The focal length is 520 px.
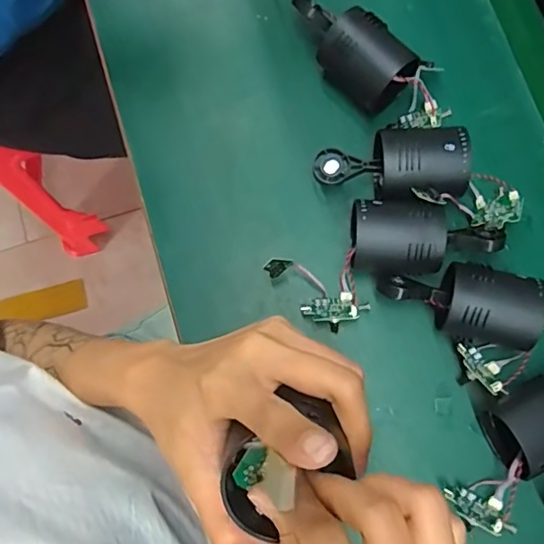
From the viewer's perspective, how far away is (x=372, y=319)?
16.32 inches

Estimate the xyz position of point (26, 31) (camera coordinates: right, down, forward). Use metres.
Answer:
(-0.292, -0.287, 0.639)

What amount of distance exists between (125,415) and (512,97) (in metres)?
0.408

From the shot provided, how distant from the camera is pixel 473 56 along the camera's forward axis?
454mm

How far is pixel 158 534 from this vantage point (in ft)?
0.980

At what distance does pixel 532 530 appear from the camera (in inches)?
15.47

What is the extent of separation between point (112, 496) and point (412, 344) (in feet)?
0.800

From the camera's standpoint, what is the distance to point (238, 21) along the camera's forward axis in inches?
18.71

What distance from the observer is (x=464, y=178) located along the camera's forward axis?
0.385 meters

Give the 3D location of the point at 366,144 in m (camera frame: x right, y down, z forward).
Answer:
(0.083, -0.111, 0.448)

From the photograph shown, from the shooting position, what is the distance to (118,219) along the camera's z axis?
4.060 feet

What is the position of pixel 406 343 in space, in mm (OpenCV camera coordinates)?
(108, 58, 408)

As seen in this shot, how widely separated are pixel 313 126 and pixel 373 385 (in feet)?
0.745

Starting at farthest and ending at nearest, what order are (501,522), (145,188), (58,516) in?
(145,188) > (501,522) > (58,516)

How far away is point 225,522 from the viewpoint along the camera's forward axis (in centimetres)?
21.9

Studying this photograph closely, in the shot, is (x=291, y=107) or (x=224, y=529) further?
(x=291, y=107)

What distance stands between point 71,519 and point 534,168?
1.376 feet

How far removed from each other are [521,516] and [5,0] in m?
0.739

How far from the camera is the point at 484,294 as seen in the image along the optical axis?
355 millimetres

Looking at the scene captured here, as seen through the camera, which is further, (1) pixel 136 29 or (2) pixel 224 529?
(1) pixel 136 29

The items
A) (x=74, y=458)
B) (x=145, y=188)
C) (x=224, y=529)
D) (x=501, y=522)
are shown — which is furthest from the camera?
(x=145, y=188)

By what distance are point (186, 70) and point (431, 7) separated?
0.232 meters

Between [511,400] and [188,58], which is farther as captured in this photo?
[188,58]
